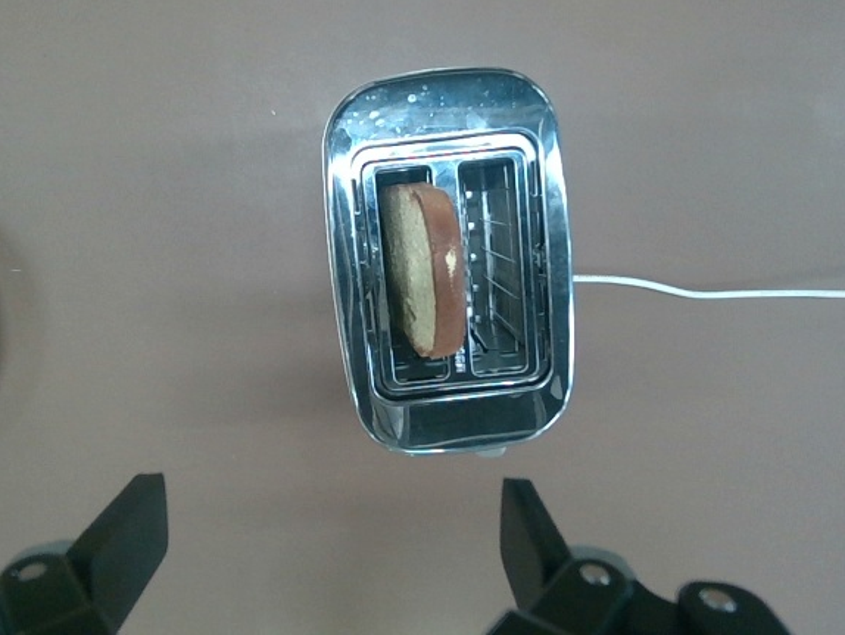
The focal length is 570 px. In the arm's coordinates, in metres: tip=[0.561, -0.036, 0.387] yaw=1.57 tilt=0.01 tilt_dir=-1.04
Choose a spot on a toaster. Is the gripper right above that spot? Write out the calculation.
Toaster: at (451, 416)
Spot straight below the gripper: (360, 336)
Gap right in the picture ~ 0.059 m
Gap up in the picture ~ -0.055 m
Picture right, in the arm's axes = (cos(yaw), sin(yaw)) = (cos(1.57), sin(1.57)) = (0.001, 1.000)
Picture up, in the arm's axes = (-sin(yaw), cos(yaw)) = (-1.000, 0.001)
Move = gap right * picture right + gap up * picture up = 0.059 * (0.001, 1.000) + (-0.055) * (-1.000, 0.001) = (0.055, 0.059) m
Goal = tip + move = (0.561, -0.036) + (0.055, 0.059) = (0.616, 0.023) m
Length of the move = sqrt(0.055**2 + 0.059**2) = 0.081 m
Lined up (within 0.02 m)? 0.081 >= 0.02, so no
